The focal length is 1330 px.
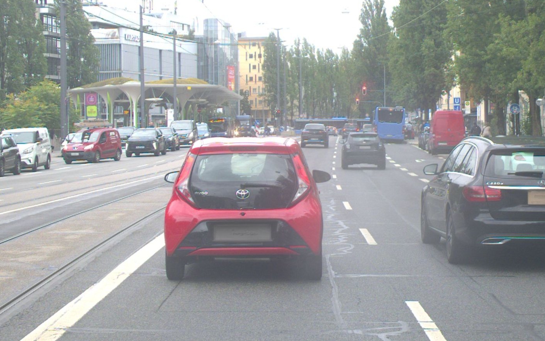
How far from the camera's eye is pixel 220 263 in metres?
13.5

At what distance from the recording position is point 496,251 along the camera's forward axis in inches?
548

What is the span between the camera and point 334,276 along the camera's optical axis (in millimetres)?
14101

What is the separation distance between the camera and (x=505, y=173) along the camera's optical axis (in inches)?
546

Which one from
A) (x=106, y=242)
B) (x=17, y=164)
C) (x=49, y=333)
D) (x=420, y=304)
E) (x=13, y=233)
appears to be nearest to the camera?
(x=49, y=333)

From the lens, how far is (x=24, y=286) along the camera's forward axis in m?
13.1

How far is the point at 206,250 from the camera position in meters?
12.8

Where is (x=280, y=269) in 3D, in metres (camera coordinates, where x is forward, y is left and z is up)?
(13.20, -0.08, -0.97)

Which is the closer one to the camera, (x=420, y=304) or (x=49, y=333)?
(x=49, y=333)

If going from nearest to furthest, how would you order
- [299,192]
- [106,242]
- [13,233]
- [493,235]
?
[299,192] → [493,235] → [106,242] → [13,233]

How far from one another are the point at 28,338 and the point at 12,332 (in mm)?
356

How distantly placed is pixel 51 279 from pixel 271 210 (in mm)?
2577

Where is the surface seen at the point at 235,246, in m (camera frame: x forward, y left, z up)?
(12.93, 0.36, -0.73)

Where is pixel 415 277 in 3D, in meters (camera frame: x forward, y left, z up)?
(14.12, -1.51, -1.12)

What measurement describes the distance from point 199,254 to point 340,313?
2027 millimetres

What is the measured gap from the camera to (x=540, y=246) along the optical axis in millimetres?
13785

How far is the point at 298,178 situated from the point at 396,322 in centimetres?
254

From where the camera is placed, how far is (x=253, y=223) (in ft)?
42.1

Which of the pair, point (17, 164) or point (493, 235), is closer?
point (493, 235)

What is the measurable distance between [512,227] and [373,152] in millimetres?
39451

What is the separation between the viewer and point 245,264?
1309cm

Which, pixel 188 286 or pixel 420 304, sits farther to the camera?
pixel 188 286

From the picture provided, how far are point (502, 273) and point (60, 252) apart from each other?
569cm
